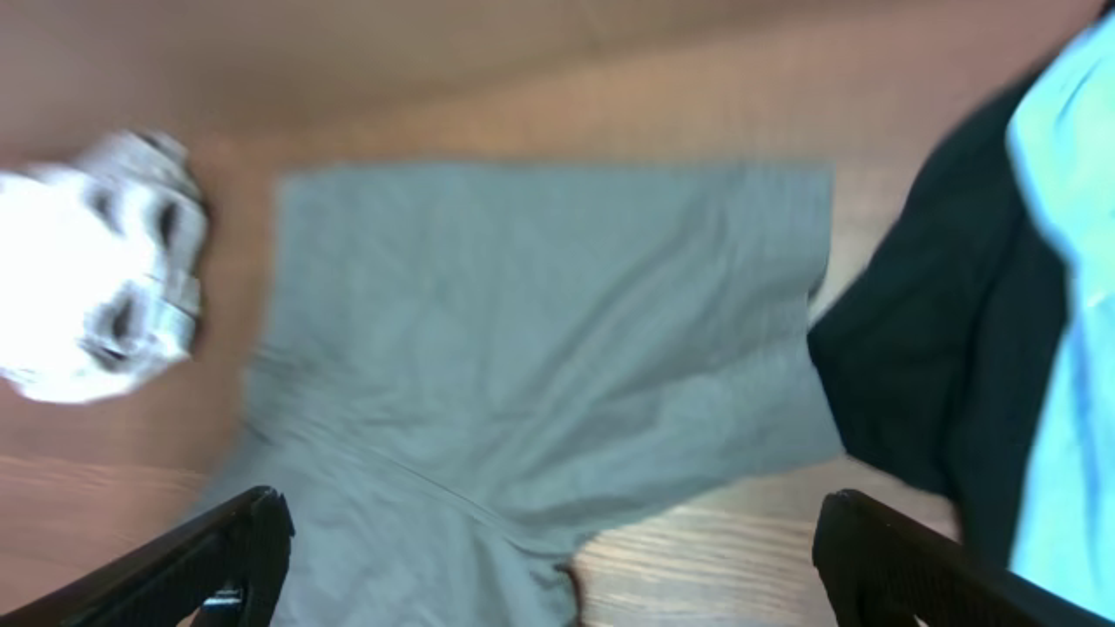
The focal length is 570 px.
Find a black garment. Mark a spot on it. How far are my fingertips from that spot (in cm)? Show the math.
Where the fingertips would meet: pixel (551, 518), depth ≈ 9.5 cm
Black garment: pixel (934, 340), depth ≈ 36.0 cm
Ahead = object depth - fingertip depth = 36.0 - 9.5 = 26.5 cm
Right of the fingertips ≈ 24.6 cm
Down from the fingertips ≈ -1.6 cm
Total distance = √(ahead² + right² + down²) = √(26.5² + 24.6² + (-1.6)²) = 36.2 cm
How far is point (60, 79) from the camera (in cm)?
51.6
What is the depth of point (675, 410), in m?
0.427
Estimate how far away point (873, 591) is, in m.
0.080
